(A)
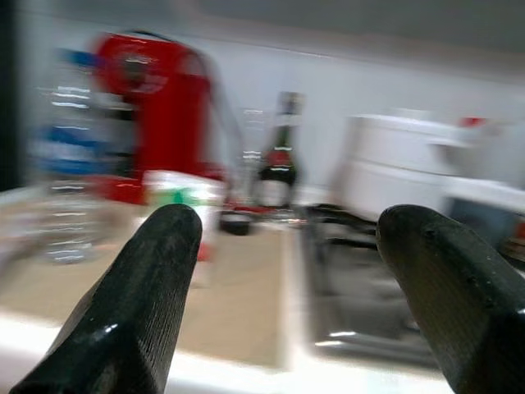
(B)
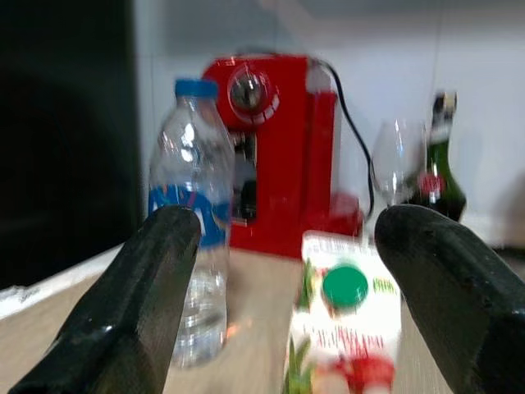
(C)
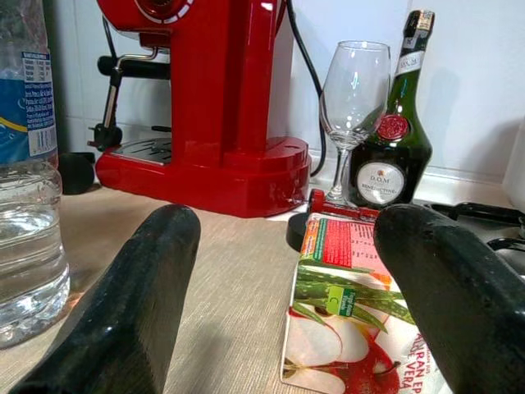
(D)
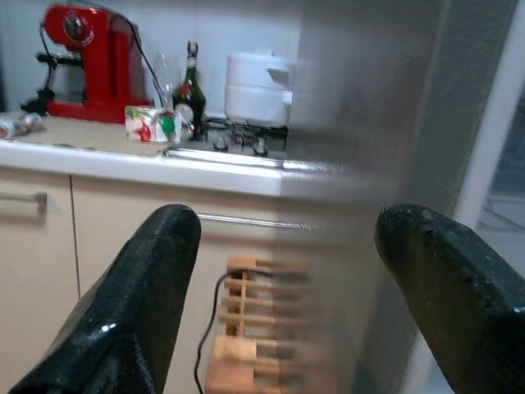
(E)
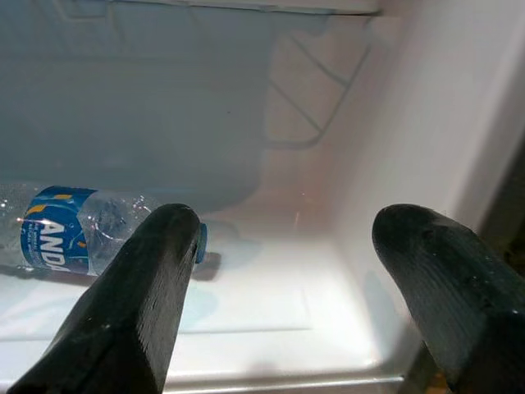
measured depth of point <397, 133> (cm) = 18.0
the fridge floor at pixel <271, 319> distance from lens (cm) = 21.8
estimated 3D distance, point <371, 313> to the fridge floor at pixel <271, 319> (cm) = 6.3
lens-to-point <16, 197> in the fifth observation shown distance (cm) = 23.7
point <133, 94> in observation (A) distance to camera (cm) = 55.4
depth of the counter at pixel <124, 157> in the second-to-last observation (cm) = 56.5
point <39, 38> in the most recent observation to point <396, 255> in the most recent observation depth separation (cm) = 17.6
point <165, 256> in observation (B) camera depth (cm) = 7.1
